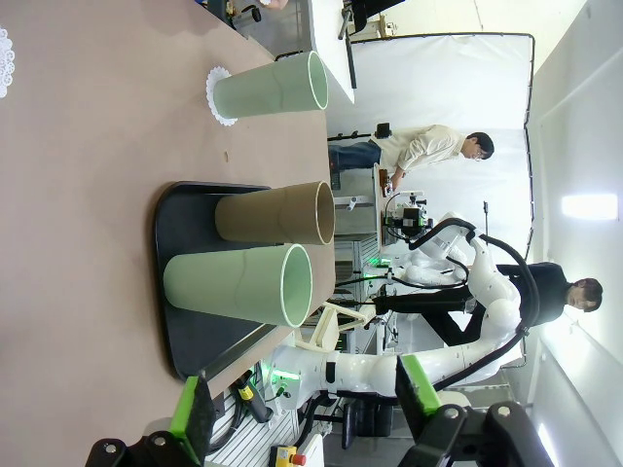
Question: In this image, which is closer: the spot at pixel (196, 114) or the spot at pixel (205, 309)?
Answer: The spot at pixel (205, 309) is closer to the camera.

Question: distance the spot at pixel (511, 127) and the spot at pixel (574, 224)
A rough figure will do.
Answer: Estimated: 1.14 meters.

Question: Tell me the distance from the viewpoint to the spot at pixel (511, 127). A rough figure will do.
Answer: The spot at pixel (511, 127) sits about 2.83 meters away.

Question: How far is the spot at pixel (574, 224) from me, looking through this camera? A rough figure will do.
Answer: It's about 2.74 meters away.

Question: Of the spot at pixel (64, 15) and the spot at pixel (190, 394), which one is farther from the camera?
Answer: Probably the spot at pixel (64, 15).

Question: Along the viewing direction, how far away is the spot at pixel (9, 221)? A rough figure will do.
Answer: Its depth is about 0.20 meters.

